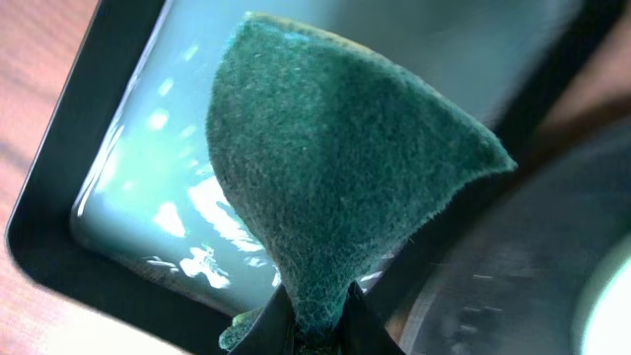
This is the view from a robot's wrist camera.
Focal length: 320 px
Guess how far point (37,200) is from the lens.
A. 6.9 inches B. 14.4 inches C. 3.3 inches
A.
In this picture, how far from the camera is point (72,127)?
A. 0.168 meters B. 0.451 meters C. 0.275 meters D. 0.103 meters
A.
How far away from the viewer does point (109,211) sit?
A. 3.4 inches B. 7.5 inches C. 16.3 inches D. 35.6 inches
B.
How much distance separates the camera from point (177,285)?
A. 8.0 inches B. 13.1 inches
A.
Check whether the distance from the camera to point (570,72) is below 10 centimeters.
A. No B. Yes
A.
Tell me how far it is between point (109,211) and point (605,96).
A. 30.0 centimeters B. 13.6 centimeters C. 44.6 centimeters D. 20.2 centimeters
A.
